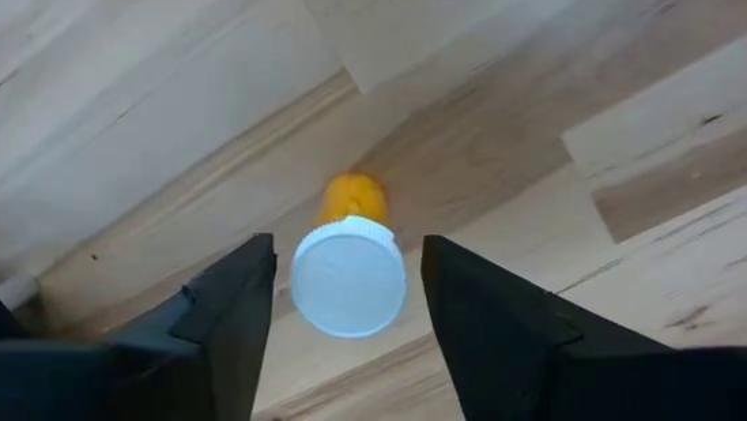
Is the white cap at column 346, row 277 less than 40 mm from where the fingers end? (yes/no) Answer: Yes
